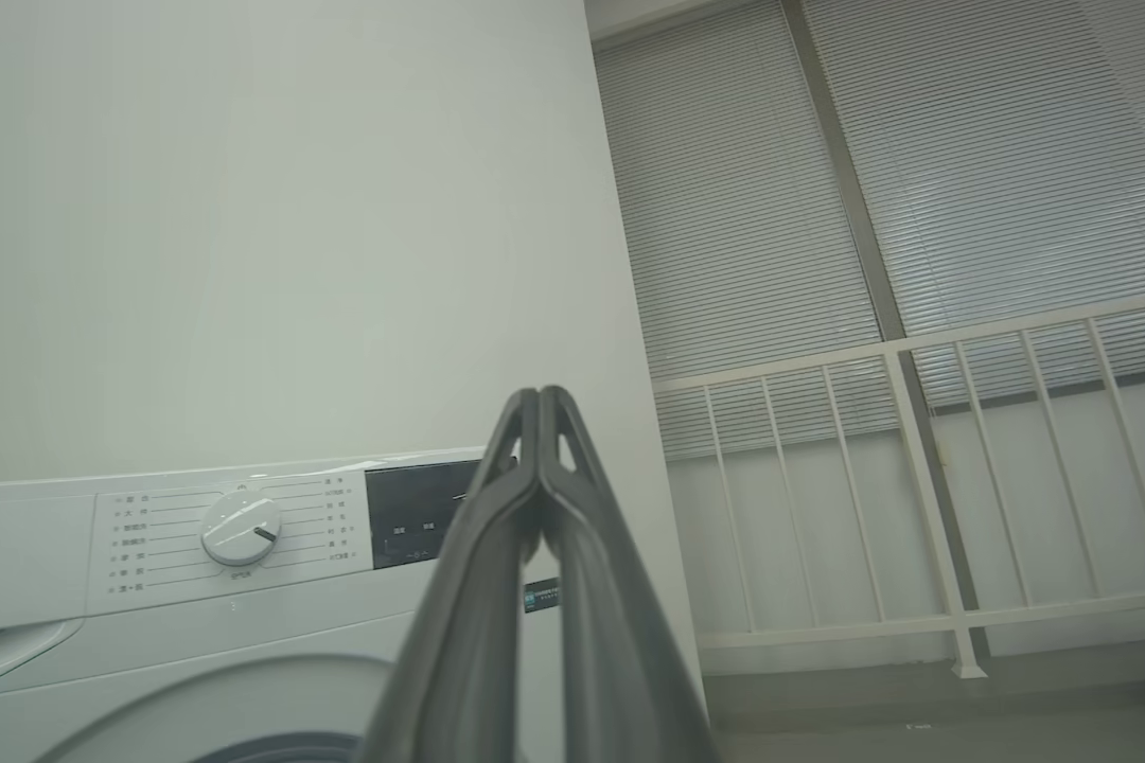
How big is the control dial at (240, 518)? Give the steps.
Physical size ≈ 5.9 cm
Edges: (240, 491), (240, 566)
Size in pixels = 566 − 491 = 75 px
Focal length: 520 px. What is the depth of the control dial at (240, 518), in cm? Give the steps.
Distance from the camera = focal length × physical size / size in pixels = 520 × 5.9 / 75 = 40.9 cm
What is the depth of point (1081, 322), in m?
1.553
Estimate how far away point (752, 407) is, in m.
1.867
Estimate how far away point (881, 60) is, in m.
1.828
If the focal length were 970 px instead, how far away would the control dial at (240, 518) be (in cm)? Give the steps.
Distance from the camera = focal length × physical size / size in pixels = 970 × 5.9 / 75 = 76.3 cm
